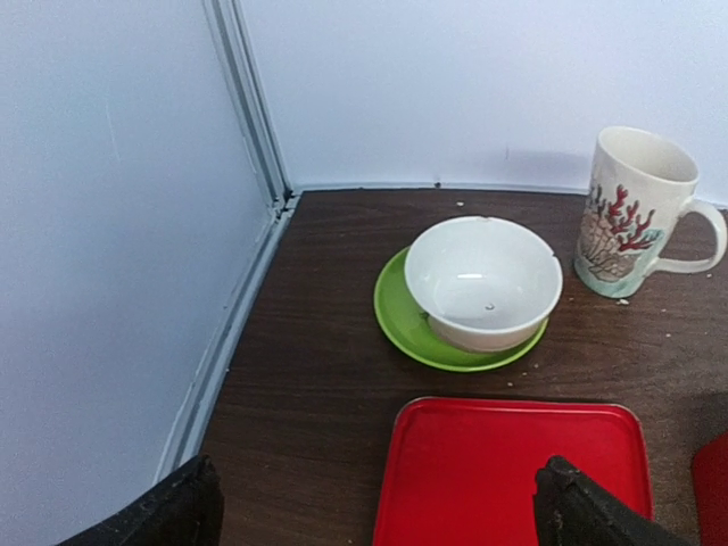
What's the image-vertical offset of the mug at x=643, y=184 from the gripper's line in the wrist camera (mm)? Number only. Count up as positive.
Answer: 60
How much further along its pointing direction must the tool tip go to reach the level of the glossy red tray at x=466, y=457 (mm)? Number only.
Answer: 108
After a 380 millimetres push forward along its pointing axis, is the end effector still shy of the mug at x=643, y=184? Answer yes or no.
Answer: no
What's the approach-axis offset to the green saucer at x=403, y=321 from the fingertips (mm)? Number only.
Answer: 211
Check whether the white bowl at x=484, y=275 sits less than 100 millimetres away from the jaw tips. Answer yes or no.
Answer: no
